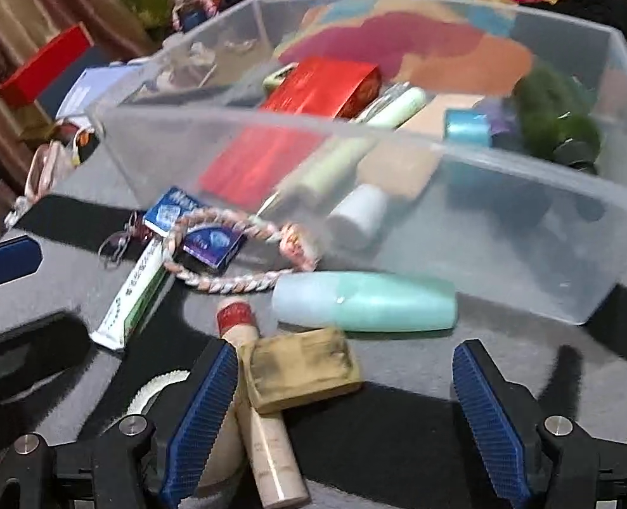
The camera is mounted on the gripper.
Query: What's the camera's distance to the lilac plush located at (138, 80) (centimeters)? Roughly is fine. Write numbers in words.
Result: Not in this picture
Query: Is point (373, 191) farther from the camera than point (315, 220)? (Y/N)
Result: N
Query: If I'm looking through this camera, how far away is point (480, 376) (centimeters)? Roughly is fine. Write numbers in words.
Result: Nine centimetres
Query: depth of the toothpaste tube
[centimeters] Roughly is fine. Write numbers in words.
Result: Seventeen centimetres
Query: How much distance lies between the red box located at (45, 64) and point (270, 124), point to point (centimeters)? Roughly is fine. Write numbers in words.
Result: One hundred ten centimetres
